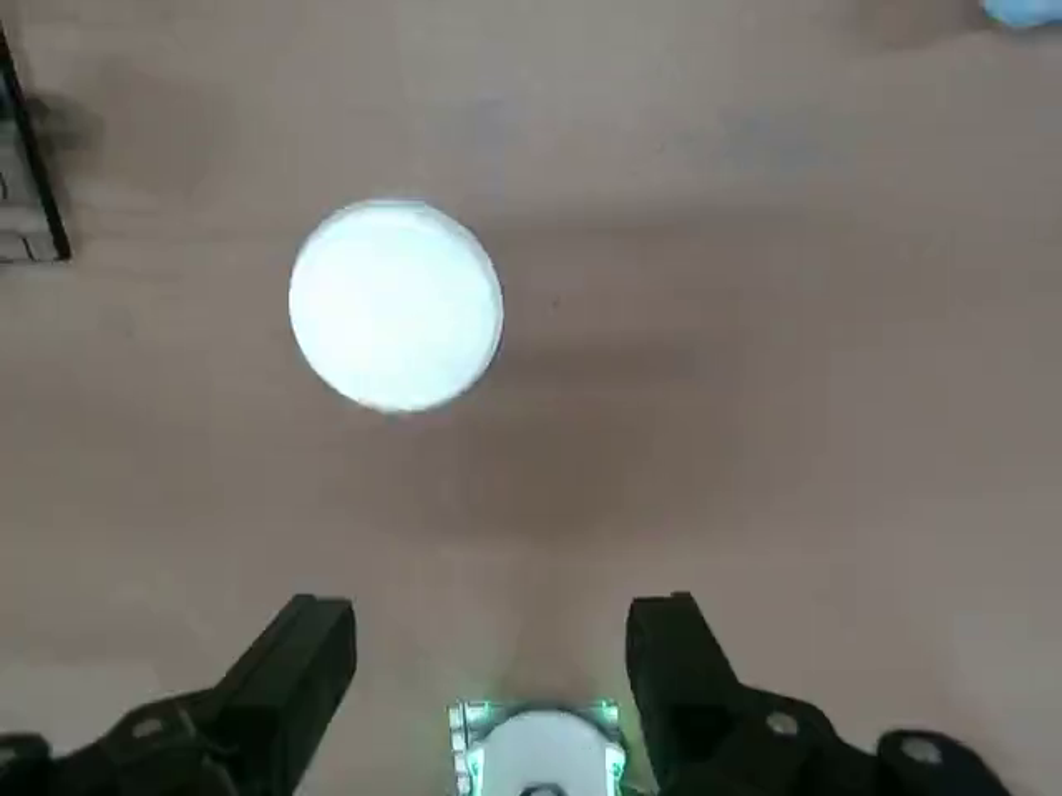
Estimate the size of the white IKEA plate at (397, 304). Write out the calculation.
Physical size ≈ 17.8 cm
Opposite edges: (289, 305), (503, 305)
Size in pixels = 503 - 289 = 214 px
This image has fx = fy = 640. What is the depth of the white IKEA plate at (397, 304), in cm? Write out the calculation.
Distance from the camera = focal length · physical size / size in pixels = 640 · 17.8 / 214 = 53.2 cm
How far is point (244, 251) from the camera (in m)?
0.538
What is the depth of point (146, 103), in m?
0.495
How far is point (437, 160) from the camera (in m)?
0.506
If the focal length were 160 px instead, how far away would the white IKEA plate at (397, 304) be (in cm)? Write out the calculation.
Distance from the camera = focal length · physical size / size in pixels = 160 · 17.8 / 214 = 13.3 cm
